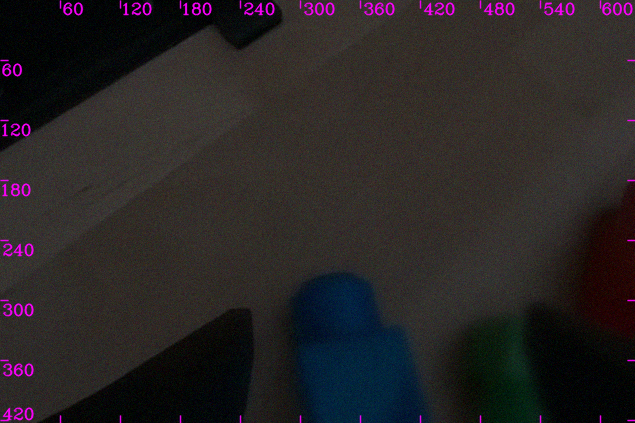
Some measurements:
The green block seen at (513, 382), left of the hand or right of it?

right

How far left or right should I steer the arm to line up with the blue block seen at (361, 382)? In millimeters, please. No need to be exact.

left 3 mm

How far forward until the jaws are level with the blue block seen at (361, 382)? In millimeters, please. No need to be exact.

24 mm

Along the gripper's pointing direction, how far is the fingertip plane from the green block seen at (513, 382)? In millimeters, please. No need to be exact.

33 mm

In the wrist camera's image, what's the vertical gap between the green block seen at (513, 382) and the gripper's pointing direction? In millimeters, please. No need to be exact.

down 38 mm

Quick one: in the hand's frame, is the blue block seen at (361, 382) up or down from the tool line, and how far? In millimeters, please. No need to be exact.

down 31 mm

